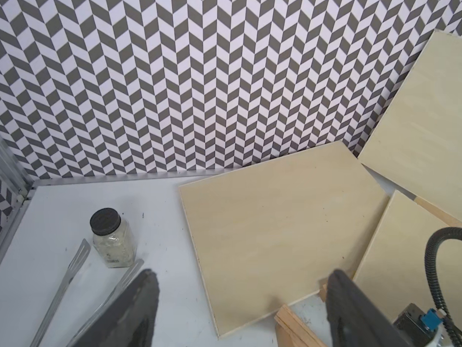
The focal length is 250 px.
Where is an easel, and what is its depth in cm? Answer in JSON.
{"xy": [296, 327], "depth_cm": 37.5}
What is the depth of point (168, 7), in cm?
42.4
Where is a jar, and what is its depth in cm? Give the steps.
Position in the image: (111, 242)
Endpoints: (101, 208), (122, 267)
Apparent span = sqrt((122 - 101)^2 + (267 - 208)^2) = 63 px
Actual span: about 11.4 cm
Depth = focal length * actual span / apparent span = 250 * 11.4 / 63 = 45.2 cm
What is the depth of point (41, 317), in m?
0.421
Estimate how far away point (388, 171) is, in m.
0.600
